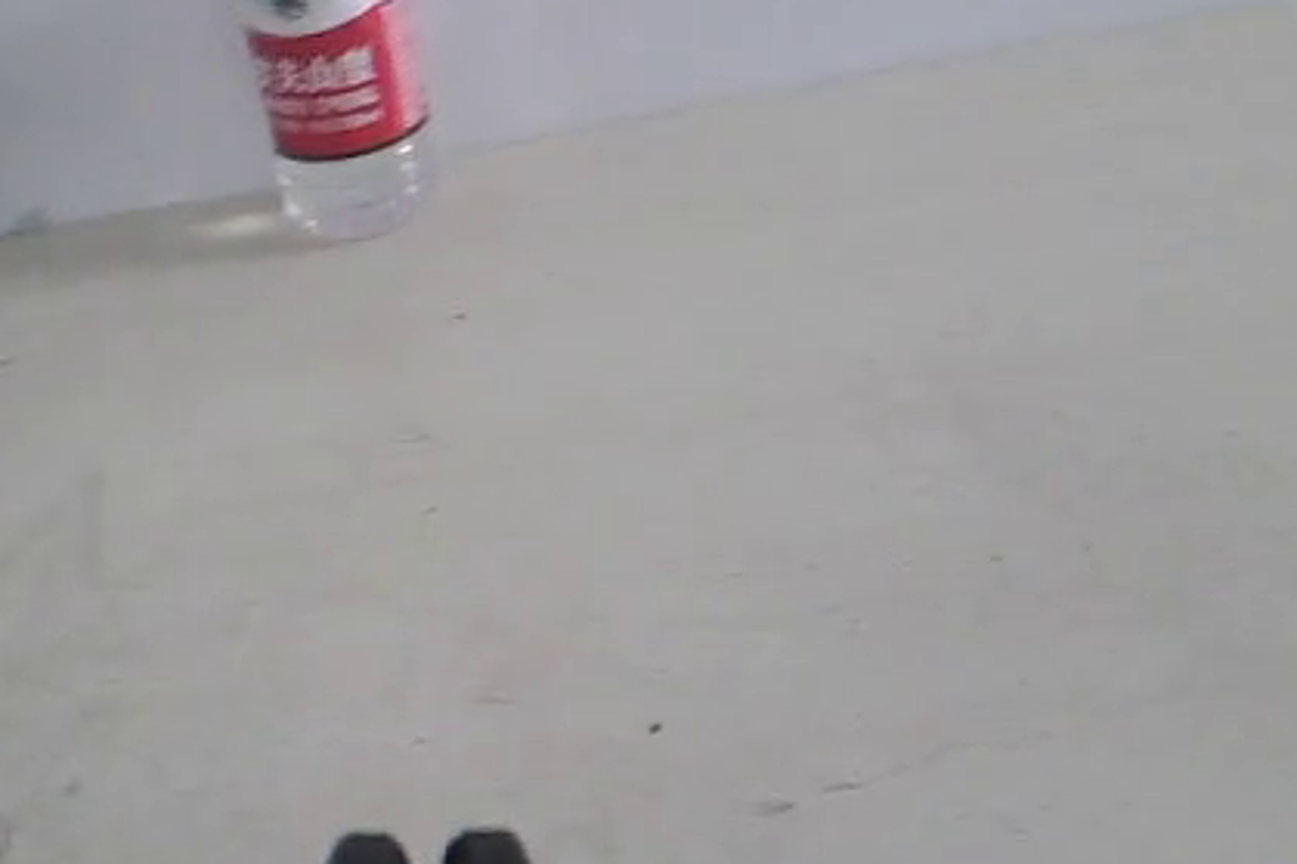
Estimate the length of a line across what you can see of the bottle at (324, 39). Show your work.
Real size ≈ 6.0 cm
Endpoints: (250, 51), (409, 27)
Size in pixels = √((409 - 250)² + (51 - 27)²) = 161 px
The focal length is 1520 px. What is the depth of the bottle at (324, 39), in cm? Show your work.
Distance = focal length · real size / size in pixels = 1520 · 6.0 / 161 = 56.6 cm
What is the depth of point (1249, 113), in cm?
55.9
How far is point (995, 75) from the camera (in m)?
0.627
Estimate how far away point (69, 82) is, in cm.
64.7
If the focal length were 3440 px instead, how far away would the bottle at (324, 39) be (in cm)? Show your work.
Distance = focal length · real size / size in pixels = 3440 · 6.0 / 161 = 128.2 cm
